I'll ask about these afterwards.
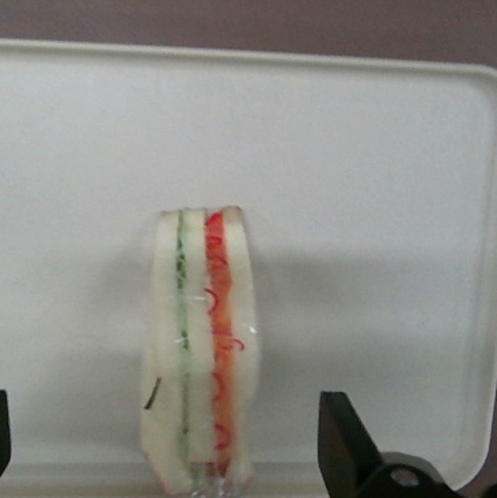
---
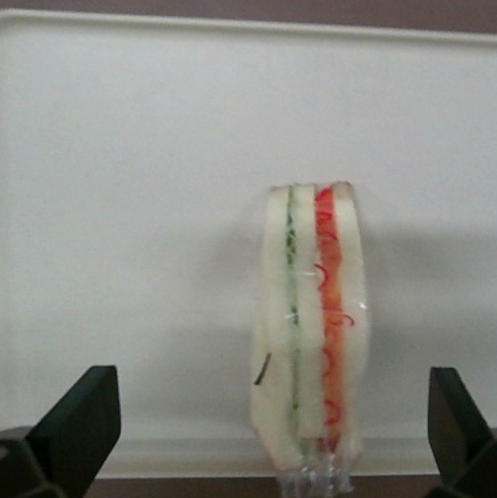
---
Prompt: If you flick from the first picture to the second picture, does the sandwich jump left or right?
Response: Right.

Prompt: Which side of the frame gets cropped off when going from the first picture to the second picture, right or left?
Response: Right.

